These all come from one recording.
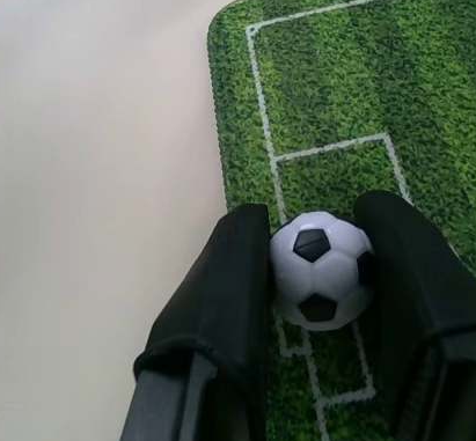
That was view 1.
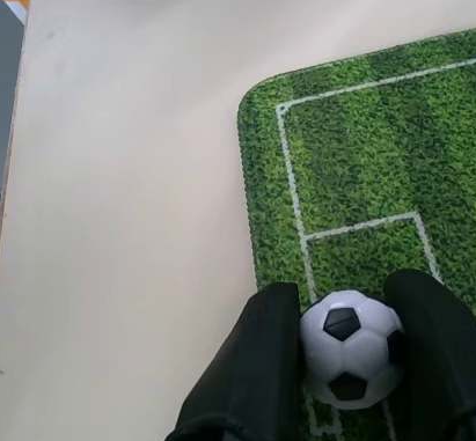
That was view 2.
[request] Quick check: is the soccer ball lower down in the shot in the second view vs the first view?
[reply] yes
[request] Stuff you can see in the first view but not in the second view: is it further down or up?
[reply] down
